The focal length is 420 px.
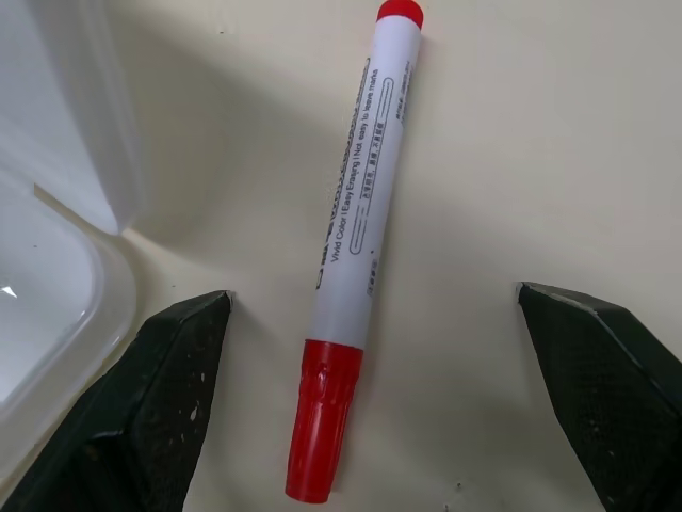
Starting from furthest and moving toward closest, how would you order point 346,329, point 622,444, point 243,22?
point 243,22, point 346,329, point 622,444

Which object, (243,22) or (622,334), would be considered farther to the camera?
(243,22)

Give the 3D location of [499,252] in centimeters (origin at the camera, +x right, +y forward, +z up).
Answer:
(4.0, 10.4, 0.1)

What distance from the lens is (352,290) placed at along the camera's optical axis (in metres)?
0.091

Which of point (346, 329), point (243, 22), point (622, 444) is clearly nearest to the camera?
point (622, 444)

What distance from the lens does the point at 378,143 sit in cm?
9.9

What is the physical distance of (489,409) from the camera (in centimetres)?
9.4

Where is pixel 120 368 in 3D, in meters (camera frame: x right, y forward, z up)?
(-0.033, 0.063, -0.017)

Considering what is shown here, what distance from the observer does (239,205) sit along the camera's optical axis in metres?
0.104

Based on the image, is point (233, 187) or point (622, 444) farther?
point (233, 187)

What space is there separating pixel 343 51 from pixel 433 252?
61 millimetres

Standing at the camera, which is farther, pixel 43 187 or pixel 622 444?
pixel 43 187

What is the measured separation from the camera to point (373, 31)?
11.8cm

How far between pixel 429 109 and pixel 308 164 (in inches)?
1.42

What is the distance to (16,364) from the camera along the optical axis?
0.301ft

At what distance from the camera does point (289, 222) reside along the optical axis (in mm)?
104

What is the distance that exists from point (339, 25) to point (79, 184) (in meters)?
0.082

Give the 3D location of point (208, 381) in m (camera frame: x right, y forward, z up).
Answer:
(-0.026, 0.085, -0.025)

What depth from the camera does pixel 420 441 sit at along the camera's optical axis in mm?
93

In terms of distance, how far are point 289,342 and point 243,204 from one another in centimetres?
3.6

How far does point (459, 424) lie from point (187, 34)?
0.124 metres

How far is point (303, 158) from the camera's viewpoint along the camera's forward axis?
0.108m

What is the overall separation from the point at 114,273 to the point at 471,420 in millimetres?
89
